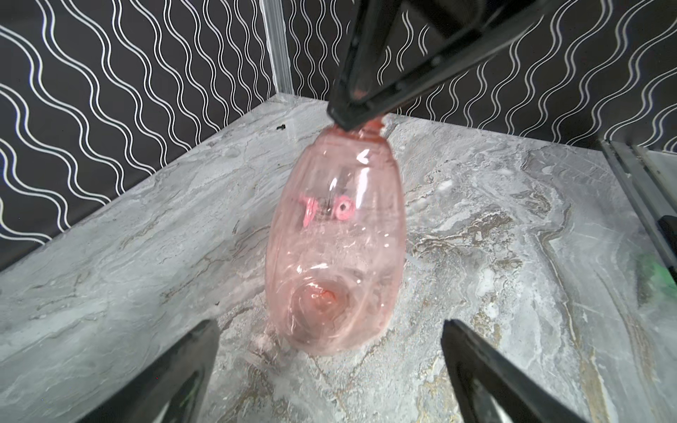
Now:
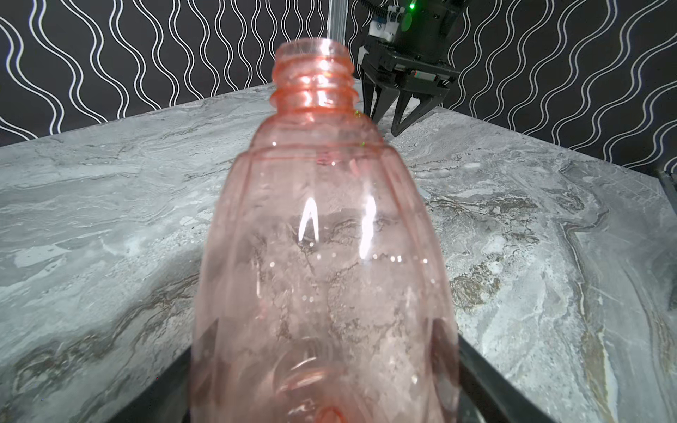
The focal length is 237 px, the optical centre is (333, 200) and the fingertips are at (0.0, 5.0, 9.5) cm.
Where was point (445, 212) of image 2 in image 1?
[434, 256]
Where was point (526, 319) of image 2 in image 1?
[530, 366]
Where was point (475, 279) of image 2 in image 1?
[478, 332]
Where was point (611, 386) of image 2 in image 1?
[612, 417]
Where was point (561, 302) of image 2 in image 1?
[554, 332]
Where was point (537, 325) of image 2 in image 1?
[541, 369]
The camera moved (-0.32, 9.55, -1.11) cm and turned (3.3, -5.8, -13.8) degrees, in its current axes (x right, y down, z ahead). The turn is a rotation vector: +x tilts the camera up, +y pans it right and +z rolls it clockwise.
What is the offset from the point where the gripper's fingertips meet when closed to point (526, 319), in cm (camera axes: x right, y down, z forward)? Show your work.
In image 1: (530, 366)
Lens distortion: small
Corrected for the turn = (530, 366) rotated by (-3.3, 5.8, 13.8) degrees = (530, 456)
Parallax in y = 456 - 319 = 137 px
Pixels from centre = 456 - 200 = 256 px
Depth = (focal length * move down - pixels from centre * move ahead) / parallax = (237 * 9.55 - 256 * (-1.11)) / 137 = (2263.35 - (-284.16)) / 137 = 2547.51 / 137 = 18.6 cm
Right of the camera ~ 15.2 cm
Down from the camera ~ 8.8 cm
From the fingertips = (right, down, depth) - fingertips = (15.2, 8.8, 18.6) - (0.0, 5.0, 9.5) = (15.2, 3.8, 9.1) cm
Between the fingers? no
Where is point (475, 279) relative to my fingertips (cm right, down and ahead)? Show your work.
In image 1: (478, 332)
Lens distortion: small
Corrected for the turn = (478, 332) rotated by (-3.3, 5.8, 13.8) degrees = (477, 398)
Parallax in y = 398 - 279 = 119 px
Pixels from centre = 398 - 200 = 198 px
Depth = (focal length * move down - pixels from centre * move ahead) / parallax = (237 * 9.55 - 198 * (-1.11)) / 119 = (2263.35 - (-219.78)) / 119 = 2483.13 / 119 = 20.9 cm
Right of the camera ~ 12.6 cm
Down from the camera ~ 6.6 cm
From the fingertips = (right, down, depth) - fingertips = (12.6, 6.6, 20.9) - (0.0, 5.0, 9.5) = (12.6, 1.6, 11.4) cm
Between the fingers? no
